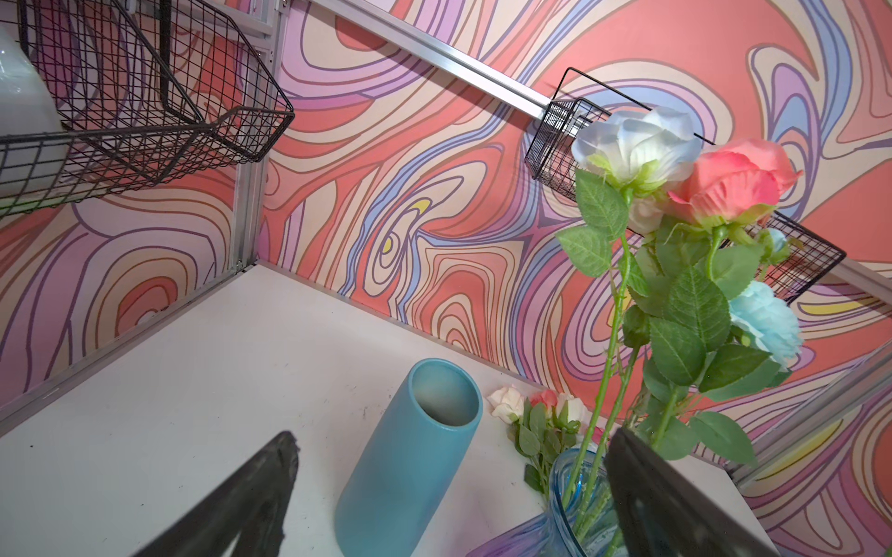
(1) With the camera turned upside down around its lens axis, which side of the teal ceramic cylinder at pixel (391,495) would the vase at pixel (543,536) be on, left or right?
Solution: left
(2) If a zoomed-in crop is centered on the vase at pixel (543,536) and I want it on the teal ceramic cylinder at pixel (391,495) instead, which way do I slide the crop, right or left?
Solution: left
